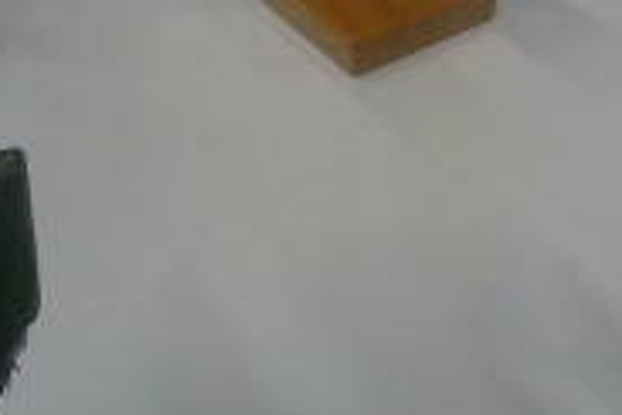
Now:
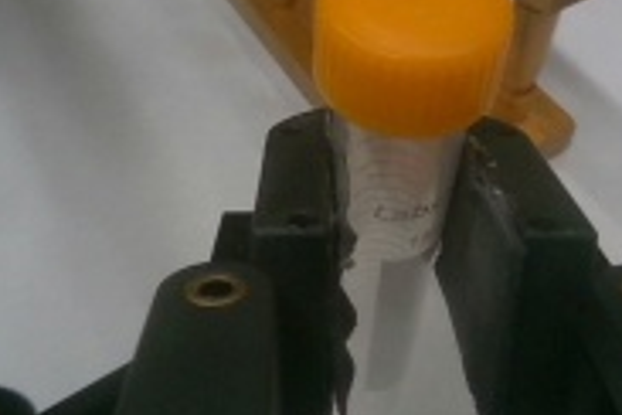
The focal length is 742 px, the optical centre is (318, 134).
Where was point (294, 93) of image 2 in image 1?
out of view
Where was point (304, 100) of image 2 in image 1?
[260, 0]
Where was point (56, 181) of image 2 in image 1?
[39, 67]
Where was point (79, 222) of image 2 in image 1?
[59, 91]
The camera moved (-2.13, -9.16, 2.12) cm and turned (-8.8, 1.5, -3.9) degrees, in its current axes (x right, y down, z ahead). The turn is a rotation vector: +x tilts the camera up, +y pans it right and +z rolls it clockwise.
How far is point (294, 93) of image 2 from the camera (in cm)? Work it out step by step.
Same point in image 1: out of view, so can't triangulate
Depth ≈ 27.7 cm
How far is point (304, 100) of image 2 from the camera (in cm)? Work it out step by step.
Same point in image 1: (260, 0)
Lens distortion: small
Corrected for the turn = (260, 0) rotated by (8.8, -1.5, 3.9) degrees = (251, -127)
Shift in y = -127 - 100 = -227 px
Pixels from centre = -127 - 134 = -261 px
Depth = (focal length · move down - pixels from centre · move ahead) / shift = (742 · (-9.16) - (-261) · 2.12) / (-227) = (-6796.72 - (-553.32)) / (-227) = -6243.4 / (-227) = 27.5 cm
